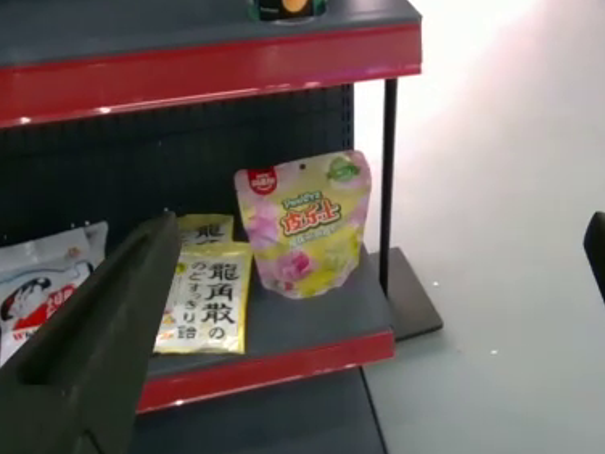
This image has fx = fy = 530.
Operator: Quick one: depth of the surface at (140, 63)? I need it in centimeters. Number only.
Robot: 40.0
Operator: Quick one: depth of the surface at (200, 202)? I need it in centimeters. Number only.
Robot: 88.5
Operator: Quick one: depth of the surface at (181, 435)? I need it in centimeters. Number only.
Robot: 105.3
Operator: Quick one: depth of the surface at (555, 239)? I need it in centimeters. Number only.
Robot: 156.8
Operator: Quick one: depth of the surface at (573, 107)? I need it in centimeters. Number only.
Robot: 203.7
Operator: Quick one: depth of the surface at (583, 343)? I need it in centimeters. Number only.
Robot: 128.3
